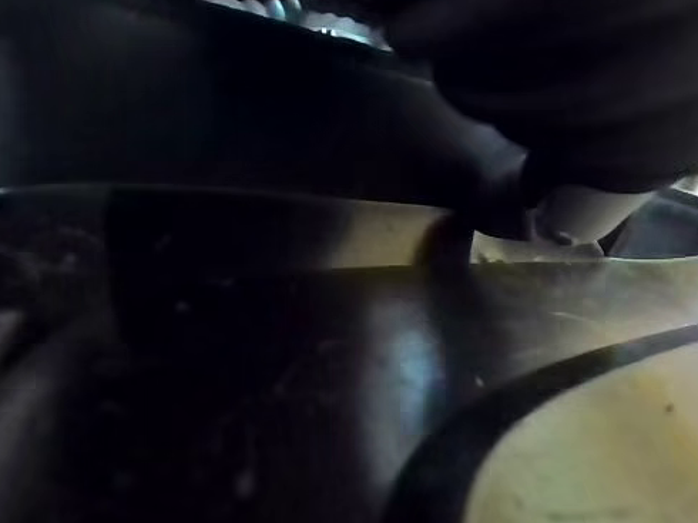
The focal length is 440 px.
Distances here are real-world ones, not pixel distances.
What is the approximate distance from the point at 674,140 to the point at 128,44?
103 mm

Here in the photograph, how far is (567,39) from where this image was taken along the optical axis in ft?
0.209

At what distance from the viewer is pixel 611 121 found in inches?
2.91

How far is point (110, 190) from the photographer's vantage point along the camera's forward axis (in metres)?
0.098

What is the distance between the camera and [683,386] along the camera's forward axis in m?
0.109

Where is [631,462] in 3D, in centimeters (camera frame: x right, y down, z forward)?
(5.3, 3.8, 8.8)

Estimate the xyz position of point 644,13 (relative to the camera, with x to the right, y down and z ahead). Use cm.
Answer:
(3.7, -3.1, 5.8)

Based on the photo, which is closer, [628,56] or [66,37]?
[628,56]

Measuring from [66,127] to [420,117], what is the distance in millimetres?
89

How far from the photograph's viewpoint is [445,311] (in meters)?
0.111

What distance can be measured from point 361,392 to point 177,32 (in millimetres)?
85

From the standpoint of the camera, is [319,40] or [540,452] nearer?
[540,452]

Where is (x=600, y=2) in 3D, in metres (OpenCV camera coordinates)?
(0.032, -0.033, 0.058)

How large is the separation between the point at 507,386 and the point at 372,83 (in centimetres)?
8.5

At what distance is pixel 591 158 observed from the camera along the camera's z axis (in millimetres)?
85

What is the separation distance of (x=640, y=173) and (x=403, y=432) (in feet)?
0.210

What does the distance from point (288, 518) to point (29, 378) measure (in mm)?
49

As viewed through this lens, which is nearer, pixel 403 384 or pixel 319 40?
pixel 403 384

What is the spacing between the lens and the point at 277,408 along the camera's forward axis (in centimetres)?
7.8

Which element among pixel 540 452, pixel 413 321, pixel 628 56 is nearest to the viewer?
pixel 628 56

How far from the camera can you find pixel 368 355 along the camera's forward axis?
0.305ft

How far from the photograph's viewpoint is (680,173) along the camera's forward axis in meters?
0.085

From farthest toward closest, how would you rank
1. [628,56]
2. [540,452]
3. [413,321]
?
[413,321]
[540,452]
[628,56]
